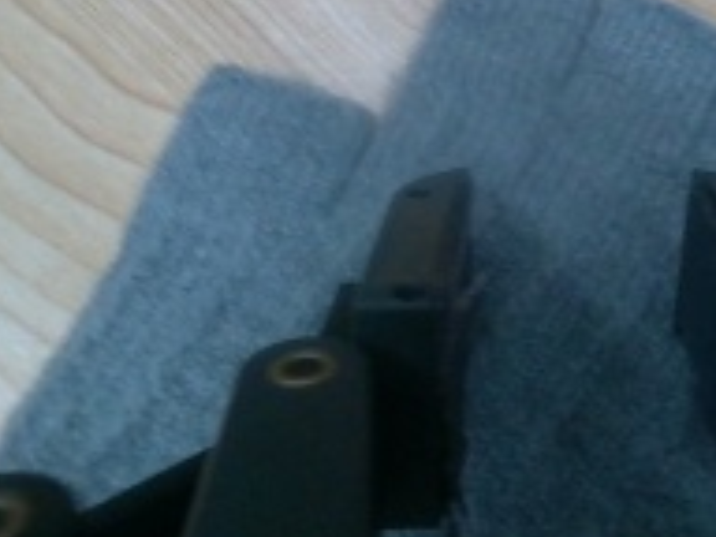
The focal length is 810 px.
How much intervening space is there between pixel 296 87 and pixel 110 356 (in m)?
0.05

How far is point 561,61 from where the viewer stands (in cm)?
12.7

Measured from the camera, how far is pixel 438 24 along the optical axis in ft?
0.44

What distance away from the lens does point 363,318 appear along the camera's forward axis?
0.237 feet

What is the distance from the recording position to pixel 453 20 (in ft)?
0.44

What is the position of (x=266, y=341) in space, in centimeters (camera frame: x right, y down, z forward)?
(-1.0, 0.9, 10.2)

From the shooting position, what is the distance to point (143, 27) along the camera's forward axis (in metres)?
0.14

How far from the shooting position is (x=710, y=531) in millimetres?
99

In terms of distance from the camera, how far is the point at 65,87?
141 millimetres

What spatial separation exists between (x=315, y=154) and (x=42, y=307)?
45 millimetres

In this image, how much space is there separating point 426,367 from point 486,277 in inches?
1.81

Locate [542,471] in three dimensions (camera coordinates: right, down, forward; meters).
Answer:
(0.025, 0.027, 0.106)

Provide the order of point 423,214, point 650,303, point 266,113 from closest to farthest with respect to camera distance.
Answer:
point 423,214
point 650,303
point 266,113

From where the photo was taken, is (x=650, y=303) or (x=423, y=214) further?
(x=650, y=303)

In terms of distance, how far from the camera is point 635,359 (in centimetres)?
10.9

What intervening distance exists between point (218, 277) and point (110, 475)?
2.8 cm

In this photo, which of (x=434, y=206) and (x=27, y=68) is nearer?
(x=434, y=206)

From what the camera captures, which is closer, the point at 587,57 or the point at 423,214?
the point at 423,214

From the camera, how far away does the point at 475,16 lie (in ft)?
0.44

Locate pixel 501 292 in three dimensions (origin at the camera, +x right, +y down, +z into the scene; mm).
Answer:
(21, 3, 115)

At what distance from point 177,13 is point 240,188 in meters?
0.04

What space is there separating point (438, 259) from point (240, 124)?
2.46 inches

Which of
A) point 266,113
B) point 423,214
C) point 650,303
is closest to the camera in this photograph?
point 423,214
